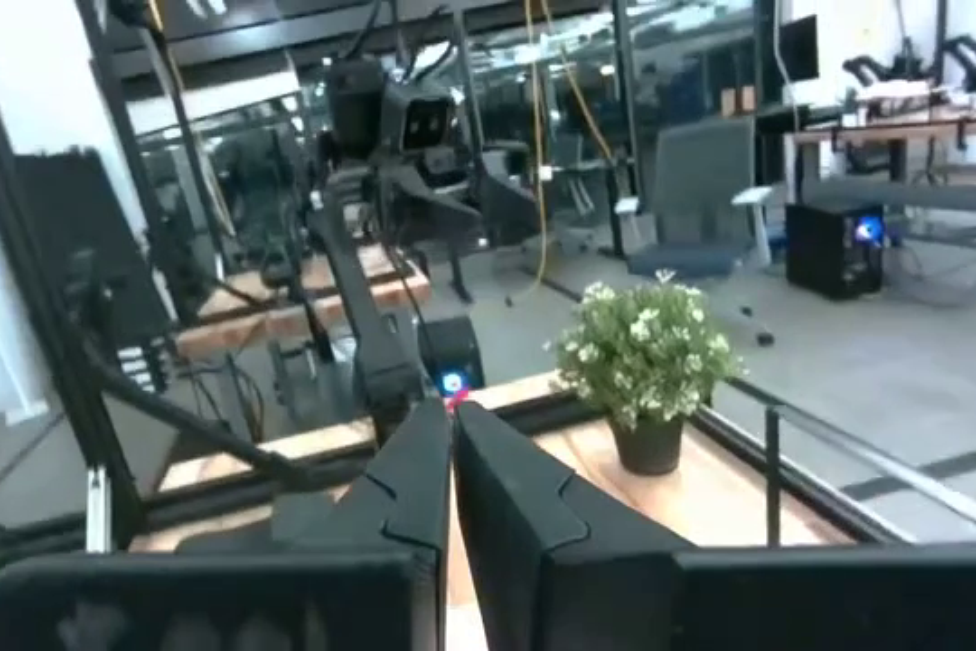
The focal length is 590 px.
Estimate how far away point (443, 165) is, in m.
0.477
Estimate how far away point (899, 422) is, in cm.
216.8
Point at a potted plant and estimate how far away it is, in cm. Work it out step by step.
Pixel: (646, 355)
Opposite edges: (607, 414), (692, 288)
Span in pixels = √((692 - 607)² + (414 - 288)²) = 152 px
Real span ≈ 15.7 cm
Distance from the camera = focal length · real span / span in pixels = 590 · 15.7 / 152 = 60.9 cm
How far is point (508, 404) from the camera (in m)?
0.887
